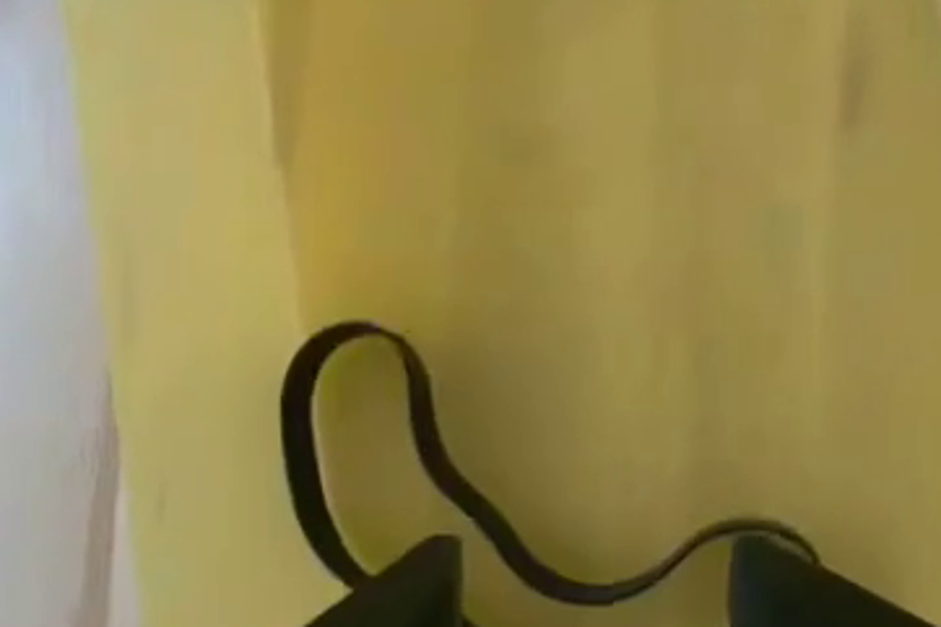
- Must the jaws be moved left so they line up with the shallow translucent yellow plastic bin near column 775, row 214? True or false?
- False
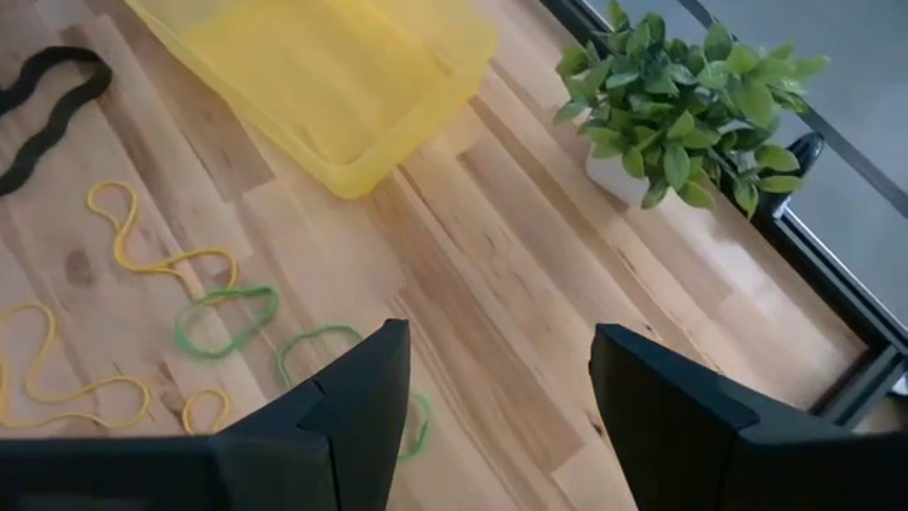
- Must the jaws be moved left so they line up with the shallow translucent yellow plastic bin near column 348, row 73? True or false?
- True
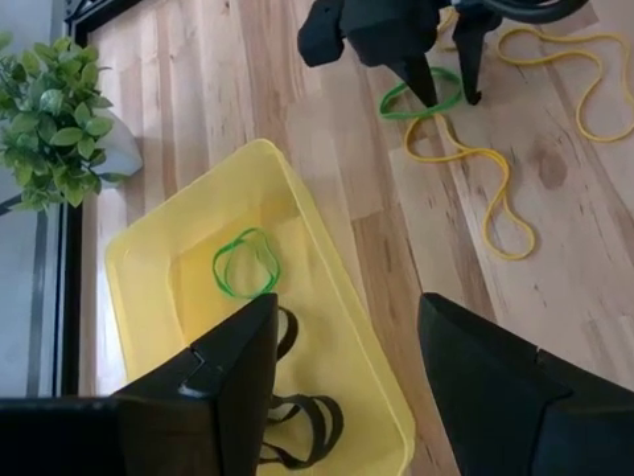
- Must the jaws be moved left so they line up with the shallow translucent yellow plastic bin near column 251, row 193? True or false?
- True
